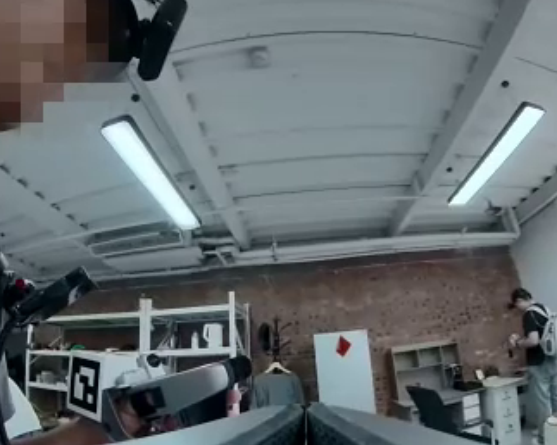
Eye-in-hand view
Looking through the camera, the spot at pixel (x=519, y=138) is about 141 centimetres away.
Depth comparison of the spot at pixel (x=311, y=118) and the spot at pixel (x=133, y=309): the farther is the spot at pixel (x=133, y=309).
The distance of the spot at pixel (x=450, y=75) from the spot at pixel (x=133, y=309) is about 399 centimetres.
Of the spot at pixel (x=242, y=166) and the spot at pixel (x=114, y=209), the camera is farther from the spot at pixel (x=114, y=209).
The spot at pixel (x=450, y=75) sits 147 centimetres from the camera.
